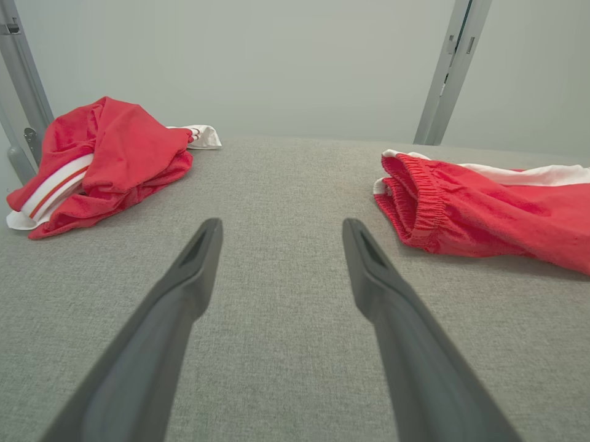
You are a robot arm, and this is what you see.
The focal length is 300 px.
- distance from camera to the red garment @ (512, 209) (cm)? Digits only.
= 24.2
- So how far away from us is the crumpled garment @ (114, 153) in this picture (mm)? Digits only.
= 267
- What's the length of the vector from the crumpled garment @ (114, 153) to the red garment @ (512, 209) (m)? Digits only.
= 0.343
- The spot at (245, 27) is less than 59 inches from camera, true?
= Yes.
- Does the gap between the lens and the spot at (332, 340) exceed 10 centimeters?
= Yes.
